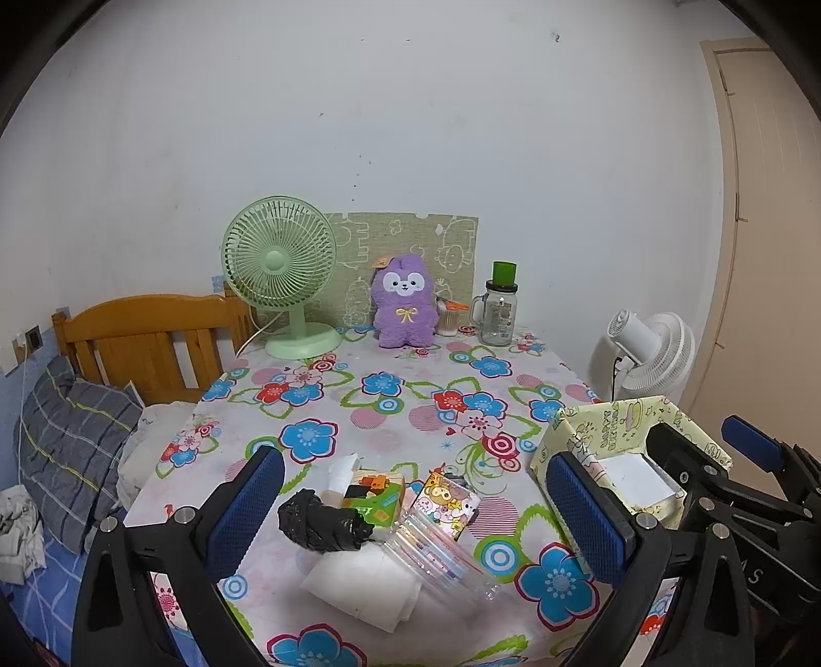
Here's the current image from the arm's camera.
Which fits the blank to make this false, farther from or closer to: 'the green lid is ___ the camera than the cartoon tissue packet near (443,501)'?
Closer to

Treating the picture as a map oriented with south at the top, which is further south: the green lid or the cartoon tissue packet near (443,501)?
The green lid

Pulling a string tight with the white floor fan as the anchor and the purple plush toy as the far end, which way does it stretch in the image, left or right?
Left

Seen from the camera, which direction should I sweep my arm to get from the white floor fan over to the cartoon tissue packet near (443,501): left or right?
Left

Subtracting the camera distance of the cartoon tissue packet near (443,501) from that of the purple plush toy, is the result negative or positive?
Positive

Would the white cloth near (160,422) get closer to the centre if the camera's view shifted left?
Yes

